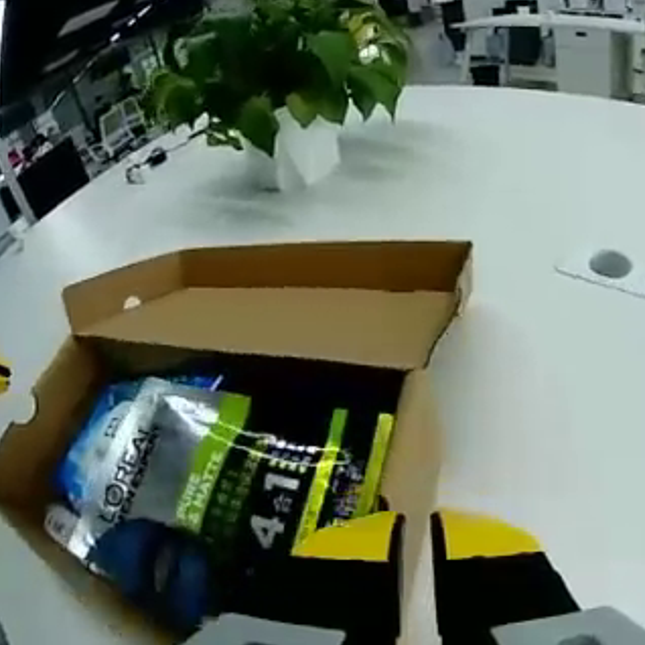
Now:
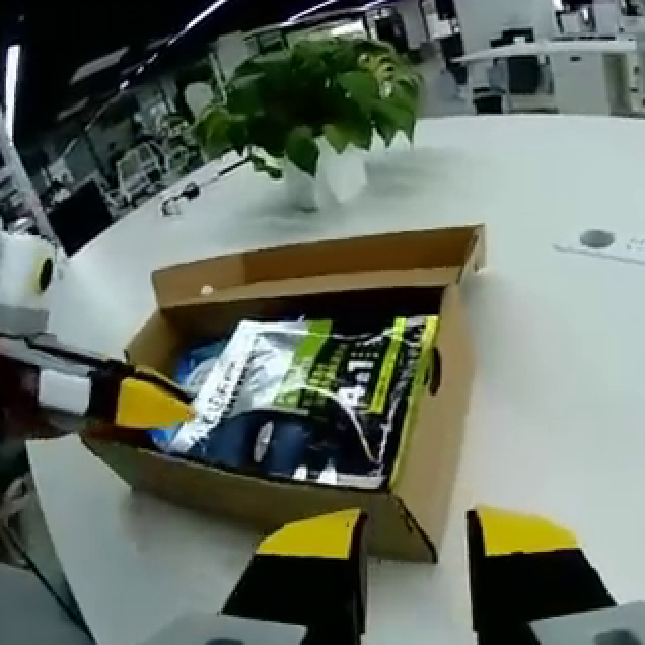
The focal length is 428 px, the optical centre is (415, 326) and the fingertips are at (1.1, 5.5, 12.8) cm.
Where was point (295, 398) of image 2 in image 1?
[199, 515]
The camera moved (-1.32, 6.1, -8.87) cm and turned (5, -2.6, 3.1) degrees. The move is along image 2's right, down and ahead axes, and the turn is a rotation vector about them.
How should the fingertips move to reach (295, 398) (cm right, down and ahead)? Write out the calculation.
Same point in image 1: (199, 515)
Lens distortion: too large to triangulate
Depth ≈ 24.7 cm
Right of the camera ≈ -7.2 cm
Down from the camera ≈ 4.3 cm
From the fingertips = (right, down, depth) − fingertips = (-7.2, 4.3, 24.7) − (1.1, 5.5, 12.8) = (-8.3, -1.2, 11.9) cm
Is that point where the fingertips would close? no
